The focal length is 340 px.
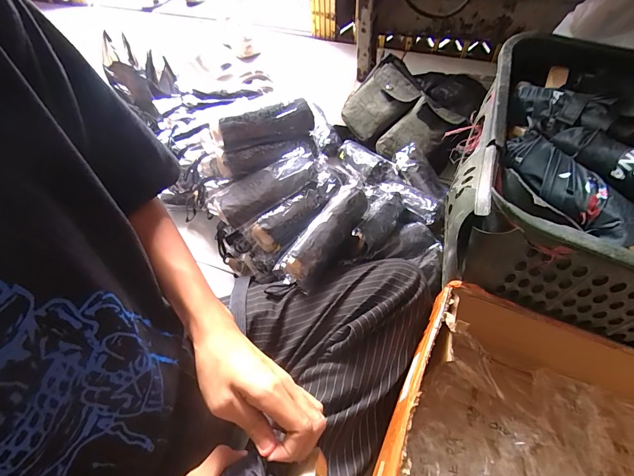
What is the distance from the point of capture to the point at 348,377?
1.421ft

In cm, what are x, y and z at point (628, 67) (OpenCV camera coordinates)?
(42.5, -23.2, 46.6)

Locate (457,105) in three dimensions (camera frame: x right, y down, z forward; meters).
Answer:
(0.317, -0.298, 0.773)

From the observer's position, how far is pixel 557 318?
1.370ft

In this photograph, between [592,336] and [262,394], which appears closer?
[262,394]

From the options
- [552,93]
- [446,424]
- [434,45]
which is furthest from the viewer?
[434,45]

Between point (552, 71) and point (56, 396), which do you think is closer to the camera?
point (56, 396)

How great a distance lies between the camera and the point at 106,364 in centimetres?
24.4

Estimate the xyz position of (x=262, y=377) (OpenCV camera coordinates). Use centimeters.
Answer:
(-4.5, 11.5, 28.2)

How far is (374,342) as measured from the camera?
44.9 centimetres

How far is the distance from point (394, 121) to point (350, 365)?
1.808 ft

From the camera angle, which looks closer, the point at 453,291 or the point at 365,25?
the point at 453,291

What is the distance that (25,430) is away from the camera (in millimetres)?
200

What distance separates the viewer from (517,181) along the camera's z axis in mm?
362

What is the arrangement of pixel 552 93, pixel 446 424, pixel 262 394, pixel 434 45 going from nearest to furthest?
pixel 262 394 < pixel 552 93 < pixel 446 424 < pixel 434 45

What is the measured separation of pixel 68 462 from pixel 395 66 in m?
0.85

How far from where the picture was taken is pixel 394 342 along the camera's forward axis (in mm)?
460

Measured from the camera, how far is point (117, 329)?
0.809 feet

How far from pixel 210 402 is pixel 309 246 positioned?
0.840 feet

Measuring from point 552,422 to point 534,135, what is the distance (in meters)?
0.40

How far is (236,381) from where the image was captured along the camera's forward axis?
0.915ft

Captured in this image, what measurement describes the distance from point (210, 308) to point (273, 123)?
1.132 feet

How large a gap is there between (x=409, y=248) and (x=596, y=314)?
0.882ft
